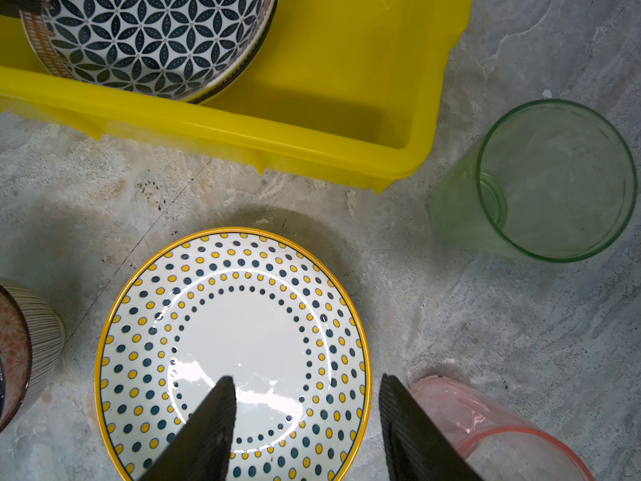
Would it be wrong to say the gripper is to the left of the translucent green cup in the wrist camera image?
No.
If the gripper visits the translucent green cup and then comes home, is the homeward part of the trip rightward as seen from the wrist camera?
No.
